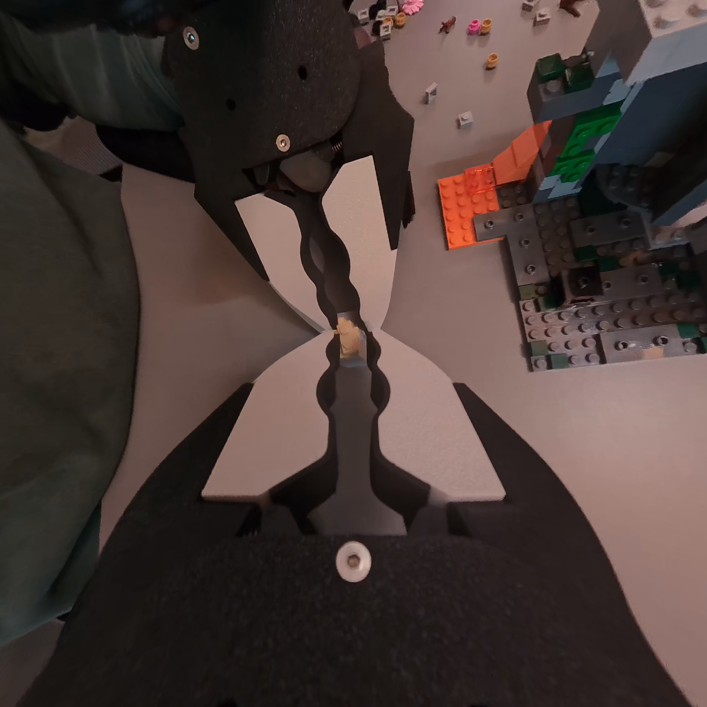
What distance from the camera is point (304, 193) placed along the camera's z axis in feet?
0.691

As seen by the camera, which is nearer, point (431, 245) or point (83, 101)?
point (431, 245)

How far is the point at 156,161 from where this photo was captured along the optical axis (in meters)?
0.250

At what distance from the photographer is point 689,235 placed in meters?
0.147

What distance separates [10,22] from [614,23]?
1.219 ft

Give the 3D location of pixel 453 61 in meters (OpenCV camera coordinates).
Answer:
(0.070, -0.203, 0.206)

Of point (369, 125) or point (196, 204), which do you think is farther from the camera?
point (196, 204)

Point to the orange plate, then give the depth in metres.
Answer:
[467, 206], 0.184 metres

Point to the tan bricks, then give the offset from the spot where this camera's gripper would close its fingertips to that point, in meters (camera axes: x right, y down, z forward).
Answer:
[348,340], offset (-0.003, 0.002, 0.010)

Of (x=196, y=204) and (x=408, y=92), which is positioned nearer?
(x=408, y=92)

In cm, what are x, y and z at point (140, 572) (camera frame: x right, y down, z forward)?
(-3.7, 3.8, 5.2)

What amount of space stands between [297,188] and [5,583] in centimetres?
31.6

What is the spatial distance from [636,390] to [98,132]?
0.449m

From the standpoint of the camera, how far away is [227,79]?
0.110 metres

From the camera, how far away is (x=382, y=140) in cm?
11.9

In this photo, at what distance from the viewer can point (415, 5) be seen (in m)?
0.218

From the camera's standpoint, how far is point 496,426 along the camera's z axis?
7.9cm

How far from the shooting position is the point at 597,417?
0.151m

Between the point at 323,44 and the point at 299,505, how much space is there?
146 millimetres
